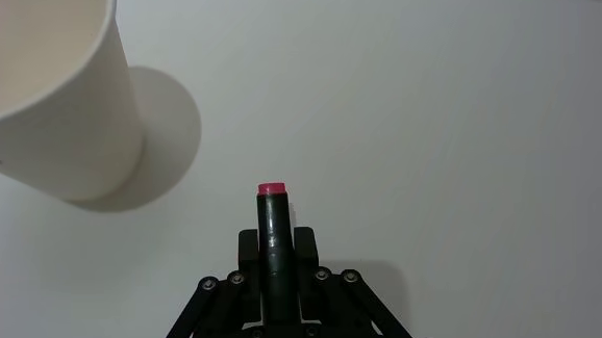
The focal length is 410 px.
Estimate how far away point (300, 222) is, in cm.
23.0
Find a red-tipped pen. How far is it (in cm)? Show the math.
Position in the image: (269, 207)
Opposite edges: (260, 255), (293, 252)
Size in the image = √((293 - 260)² + (255 - 252)²) = 33 px
Real size ≈ 1.3 cm
Distance = focal length × real size / size in the image = 410 × 1.3 / 33 = 16.2 cm
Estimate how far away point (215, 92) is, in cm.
26.0
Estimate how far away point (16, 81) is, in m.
0.197
